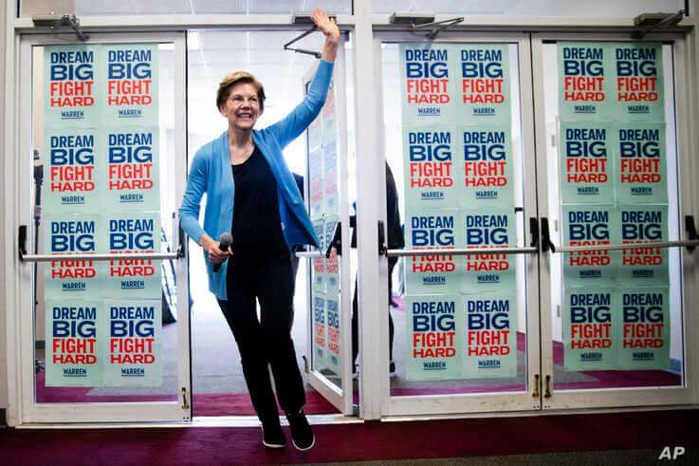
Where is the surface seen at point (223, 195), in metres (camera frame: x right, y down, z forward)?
(-0.59, -0.17, 2.59)

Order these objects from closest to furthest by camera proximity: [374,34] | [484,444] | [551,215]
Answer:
[484,444], [374,34], [551,215]

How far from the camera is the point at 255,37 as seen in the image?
6.49 metres

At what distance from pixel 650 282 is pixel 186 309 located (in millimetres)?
2699

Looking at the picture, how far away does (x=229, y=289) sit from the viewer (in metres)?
2.60

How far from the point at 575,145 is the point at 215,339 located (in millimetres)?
4148

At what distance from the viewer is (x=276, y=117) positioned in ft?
37.3

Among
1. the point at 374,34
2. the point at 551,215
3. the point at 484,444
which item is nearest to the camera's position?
the point at 484,444

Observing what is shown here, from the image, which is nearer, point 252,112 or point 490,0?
point 252,112

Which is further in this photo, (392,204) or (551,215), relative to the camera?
(551,215)

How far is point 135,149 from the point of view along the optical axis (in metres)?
3.13

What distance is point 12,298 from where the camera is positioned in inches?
120

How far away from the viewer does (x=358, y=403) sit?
3131 millimetres

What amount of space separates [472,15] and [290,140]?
1.30 m

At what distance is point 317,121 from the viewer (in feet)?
11.8

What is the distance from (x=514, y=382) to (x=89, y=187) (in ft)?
9.40

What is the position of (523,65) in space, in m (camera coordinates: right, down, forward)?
(1.01, -0.97, 3.21)

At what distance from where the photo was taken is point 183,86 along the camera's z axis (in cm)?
309

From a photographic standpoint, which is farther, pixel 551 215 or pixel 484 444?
pixel 551 215

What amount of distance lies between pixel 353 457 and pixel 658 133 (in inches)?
101

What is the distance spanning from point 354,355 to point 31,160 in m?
2.24

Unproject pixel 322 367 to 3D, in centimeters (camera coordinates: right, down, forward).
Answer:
(-18, 91, 375)

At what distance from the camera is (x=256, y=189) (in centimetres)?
262
